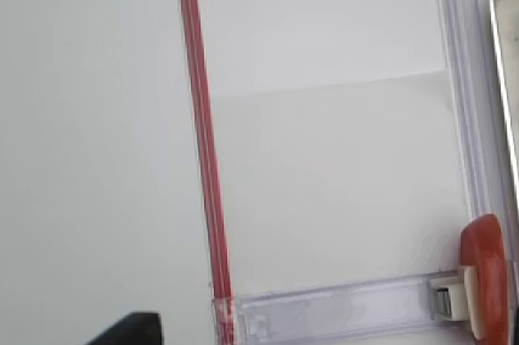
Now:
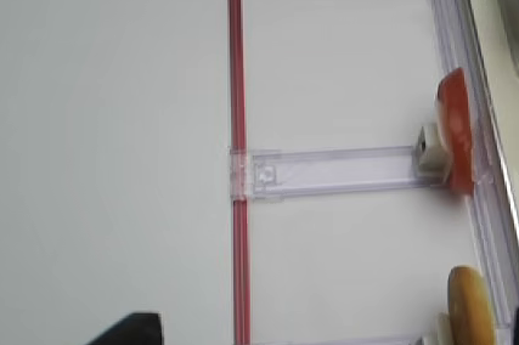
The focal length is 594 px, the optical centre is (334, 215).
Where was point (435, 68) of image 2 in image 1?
[454, 156]
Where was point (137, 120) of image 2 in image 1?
[89, 259]
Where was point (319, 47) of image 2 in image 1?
[309, 137]
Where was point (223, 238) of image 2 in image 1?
out of view
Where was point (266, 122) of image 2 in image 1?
[252, 250]
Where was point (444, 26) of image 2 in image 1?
[466, 97]
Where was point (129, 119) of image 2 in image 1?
[78, 258]
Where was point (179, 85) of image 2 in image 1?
[135, 204]
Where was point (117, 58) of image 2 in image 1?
[47, 168]
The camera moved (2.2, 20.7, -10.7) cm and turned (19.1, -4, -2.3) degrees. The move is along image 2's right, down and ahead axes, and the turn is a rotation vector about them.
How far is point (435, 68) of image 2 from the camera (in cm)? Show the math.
Match in image 1: (454, 156)
Lens distortion: small
With the camera's turn undone = (454, 156) rotated by (-19.1, 4, 2.3) degrees = (500, 364)
Disparity in y = 364 - 68 = 296 px
Pixels from centre = 364 - 215 = 149 px
Depth = (focal length * move down - pixels from centre * move ahead) / disparity = (594 * 20.7 - 149 * (-10.7)) / 296 = (12295.8 - (-1594.3)) / 296 = 13890.1 / 296 = 46.9 cm
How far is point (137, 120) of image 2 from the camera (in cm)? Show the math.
Match in image 1: (89, 259)
Lens distortion: small
With the camera's turn undone = (89, 259) rotated by (-19.1, 4, 2.3) degrees = (113, 457)
Disparity in y = 457 - 120 = 337 px
Pixels from centre = 457 - 215 = 242 px
Depth = (focal length * move down - pixels from centre * move ahead) / disparity = (594 * 20.7 - 242 * (-10.7)) / 337 = (12295.8 - (-2589.4)) / 337 = 14885.2 / 337 = 44.2 cm
